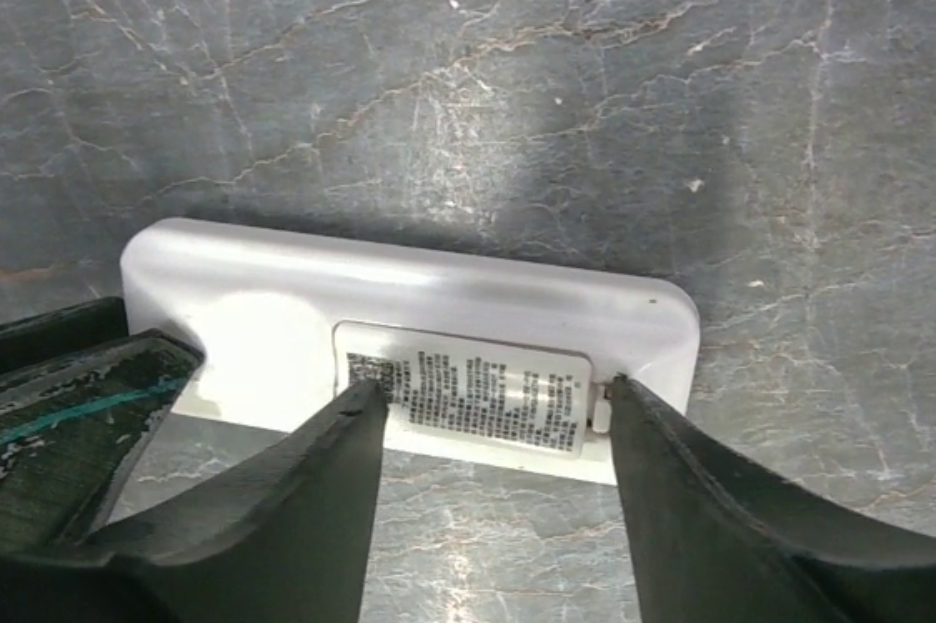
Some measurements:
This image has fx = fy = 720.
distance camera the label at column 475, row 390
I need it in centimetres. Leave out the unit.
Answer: 15.7
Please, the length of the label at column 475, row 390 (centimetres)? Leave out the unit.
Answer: 5.6
